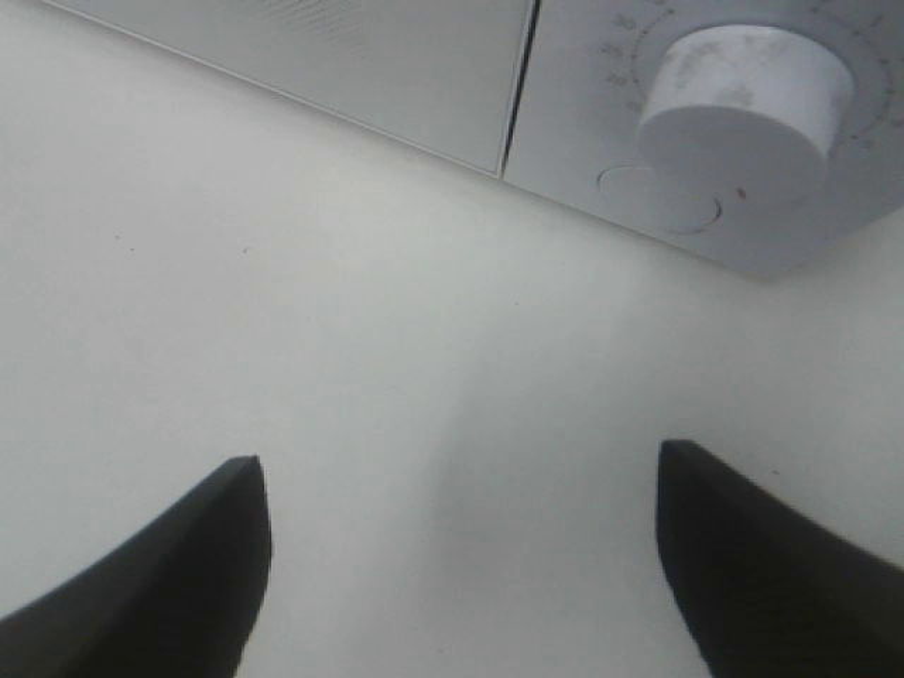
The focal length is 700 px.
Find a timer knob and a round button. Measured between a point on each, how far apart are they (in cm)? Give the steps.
Timer knob: at (742, 119), depth ~ 12.5 cm
Round button: at (641, 201), depth ~ 20.7 cm
Difference across the image ~ 0.5 cm
Depth difference = 20.7 - 12.5 = 8.2 cm
Straight-line distance = sqrt(difference across the image**2 + depth difference**2) = sqrt(0.5**2 + 8.2**2) = 8.2 cm
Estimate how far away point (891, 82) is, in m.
0.13
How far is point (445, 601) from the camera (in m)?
0.23
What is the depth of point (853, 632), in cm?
6.5
